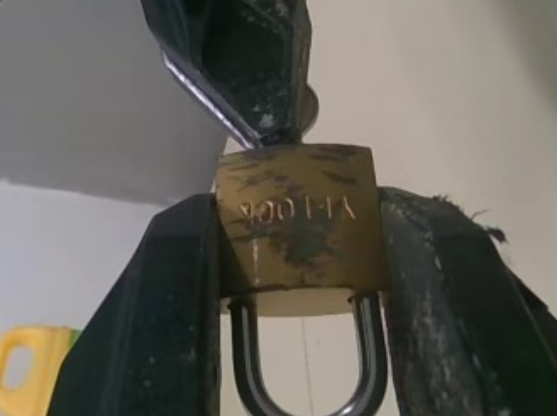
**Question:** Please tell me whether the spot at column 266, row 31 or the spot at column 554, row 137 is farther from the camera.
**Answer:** The spot at column 554, row 137

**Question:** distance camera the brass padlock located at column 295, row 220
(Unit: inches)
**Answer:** 3.7 in

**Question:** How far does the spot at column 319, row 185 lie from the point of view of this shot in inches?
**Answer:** 3.7 in

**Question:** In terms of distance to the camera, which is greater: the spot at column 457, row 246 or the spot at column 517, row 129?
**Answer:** The spot at column 517, row 129

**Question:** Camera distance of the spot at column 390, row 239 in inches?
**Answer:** 3.6 in

